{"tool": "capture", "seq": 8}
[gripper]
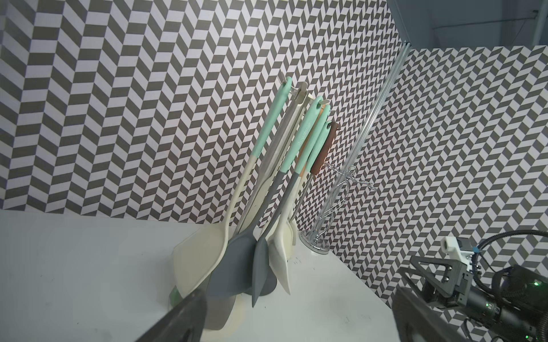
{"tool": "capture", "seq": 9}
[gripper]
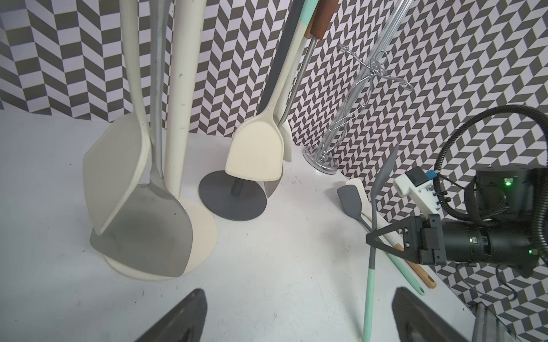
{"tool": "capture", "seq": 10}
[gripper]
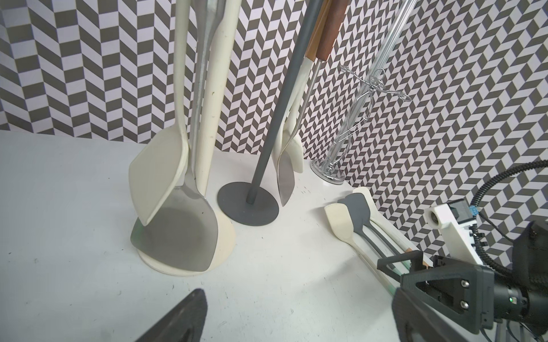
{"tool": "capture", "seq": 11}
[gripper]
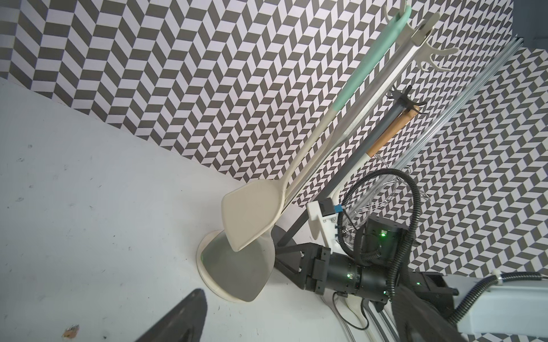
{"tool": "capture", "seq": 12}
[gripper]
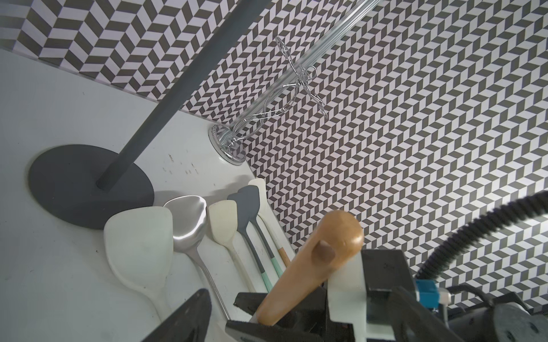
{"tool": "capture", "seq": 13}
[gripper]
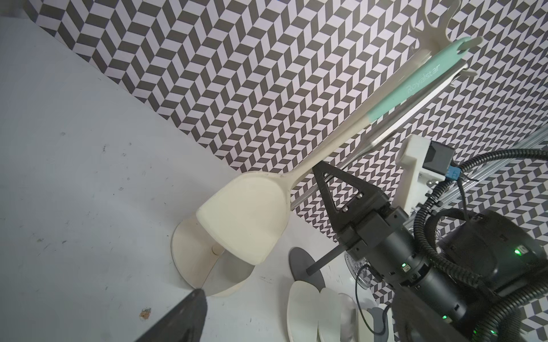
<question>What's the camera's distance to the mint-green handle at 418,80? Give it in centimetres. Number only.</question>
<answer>18.0</answer>
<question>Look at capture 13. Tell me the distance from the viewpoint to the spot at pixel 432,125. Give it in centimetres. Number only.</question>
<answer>61.6</answer>
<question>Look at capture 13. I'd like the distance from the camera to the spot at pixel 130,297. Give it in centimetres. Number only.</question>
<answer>20.9</answer>
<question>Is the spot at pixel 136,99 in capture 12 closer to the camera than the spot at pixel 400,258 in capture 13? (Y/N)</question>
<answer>N</answer>
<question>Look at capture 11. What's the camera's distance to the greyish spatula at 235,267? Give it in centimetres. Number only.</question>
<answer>28.8</answer>
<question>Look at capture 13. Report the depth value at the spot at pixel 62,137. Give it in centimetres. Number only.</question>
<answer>26.0</answer>
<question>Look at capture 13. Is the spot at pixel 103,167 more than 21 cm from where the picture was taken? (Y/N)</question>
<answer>Y</answer>
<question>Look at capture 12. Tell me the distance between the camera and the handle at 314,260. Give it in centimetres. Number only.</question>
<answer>10.5</answer>
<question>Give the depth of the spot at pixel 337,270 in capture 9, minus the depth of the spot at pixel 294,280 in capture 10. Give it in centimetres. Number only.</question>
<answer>5.9</answer>
